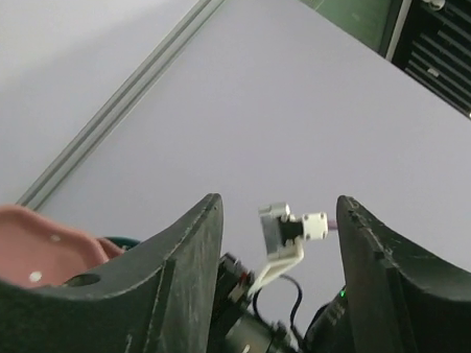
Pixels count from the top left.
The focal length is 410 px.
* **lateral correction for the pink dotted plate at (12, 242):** left
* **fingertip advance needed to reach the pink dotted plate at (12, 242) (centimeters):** 5.2
